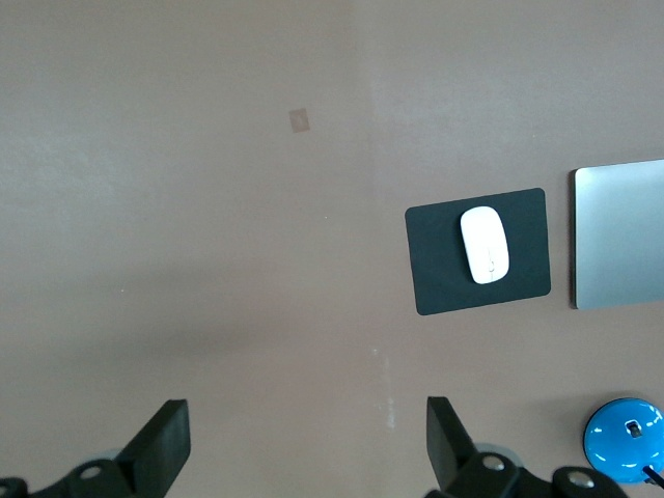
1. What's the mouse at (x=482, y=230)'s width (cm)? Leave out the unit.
6.0
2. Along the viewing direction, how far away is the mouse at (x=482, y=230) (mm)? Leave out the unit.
567
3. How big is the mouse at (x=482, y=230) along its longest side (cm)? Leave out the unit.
11.0
